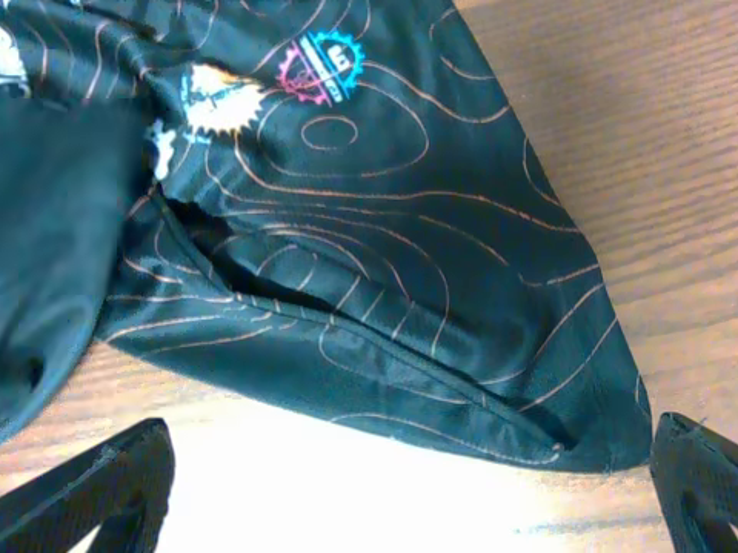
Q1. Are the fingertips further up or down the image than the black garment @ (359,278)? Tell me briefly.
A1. In the image, the fingertips appear further down.

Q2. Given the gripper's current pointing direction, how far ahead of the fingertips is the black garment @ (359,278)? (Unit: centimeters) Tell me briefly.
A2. I'd say 12.4 centimetres.

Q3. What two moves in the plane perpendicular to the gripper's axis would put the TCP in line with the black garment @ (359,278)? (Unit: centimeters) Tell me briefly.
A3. It's 2.2 centimetres left and 2.0 centimetres down.

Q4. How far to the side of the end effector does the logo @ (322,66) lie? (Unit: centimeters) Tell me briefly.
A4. Roughly 4.1 centimetres left.

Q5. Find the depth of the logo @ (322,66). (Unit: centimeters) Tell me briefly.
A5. Around 23.0 centimetres.

